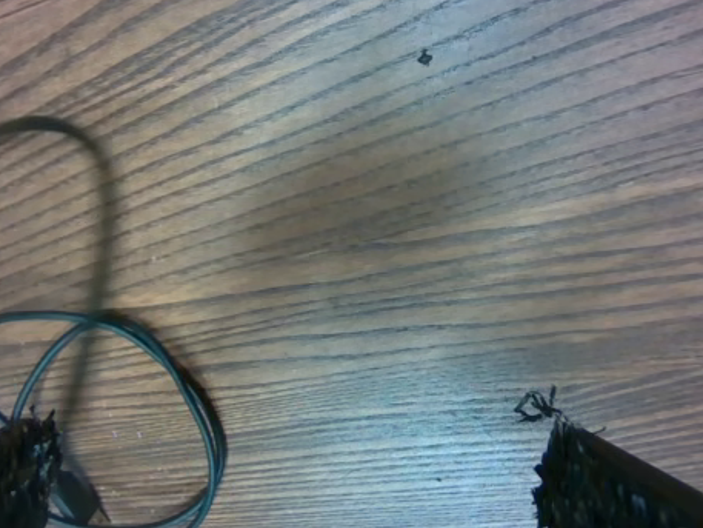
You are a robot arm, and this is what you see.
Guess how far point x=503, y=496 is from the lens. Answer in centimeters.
22 cm.
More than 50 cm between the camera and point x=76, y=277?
No.
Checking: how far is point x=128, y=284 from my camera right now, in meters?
0.21 m.
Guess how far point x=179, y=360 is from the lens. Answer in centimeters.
21 cm.
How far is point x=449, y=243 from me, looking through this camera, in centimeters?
19 cm.
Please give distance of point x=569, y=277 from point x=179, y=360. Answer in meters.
0.16 m.
